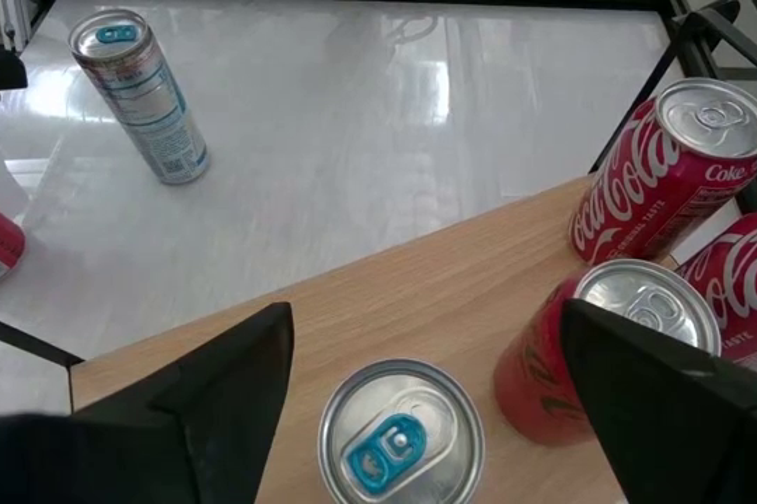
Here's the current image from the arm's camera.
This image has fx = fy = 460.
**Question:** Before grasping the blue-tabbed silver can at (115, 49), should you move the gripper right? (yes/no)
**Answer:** No

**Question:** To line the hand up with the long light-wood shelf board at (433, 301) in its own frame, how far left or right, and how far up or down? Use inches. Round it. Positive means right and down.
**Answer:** (1, 3)

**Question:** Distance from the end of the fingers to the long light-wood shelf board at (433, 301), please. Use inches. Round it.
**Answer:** 8

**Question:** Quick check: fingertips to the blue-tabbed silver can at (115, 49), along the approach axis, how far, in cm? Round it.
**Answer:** 23

